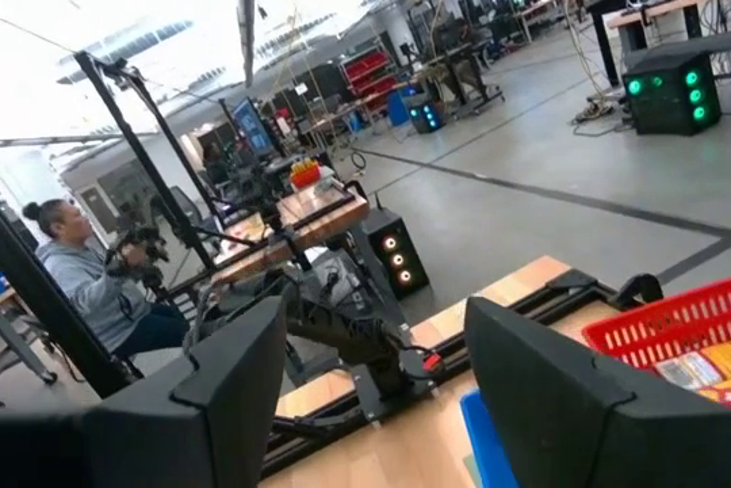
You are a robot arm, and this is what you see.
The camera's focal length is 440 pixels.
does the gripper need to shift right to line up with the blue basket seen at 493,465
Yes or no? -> Yes
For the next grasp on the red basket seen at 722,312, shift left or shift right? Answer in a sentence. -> Pretty sure it's right.
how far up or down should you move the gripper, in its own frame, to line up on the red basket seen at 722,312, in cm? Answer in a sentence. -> The up/down offset of the red basket seen at 722,312 from the tool axis, in gripper coordinates, is 12.7 centimetres down.
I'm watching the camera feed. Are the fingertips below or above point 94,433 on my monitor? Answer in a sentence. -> In the image, the fingertips are above point 94,433.
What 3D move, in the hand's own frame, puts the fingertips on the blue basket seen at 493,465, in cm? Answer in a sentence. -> It's 10.9 centimetres right, 22.7 centimetres down and 16.1 centimetres forward.
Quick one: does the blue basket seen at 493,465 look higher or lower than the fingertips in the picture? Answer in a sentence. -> In the picture, the blue basket seen at 493,465 appears lower than the fingertips.
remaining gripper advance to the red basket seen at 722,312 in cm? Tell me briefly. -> 22.2 centimetres.
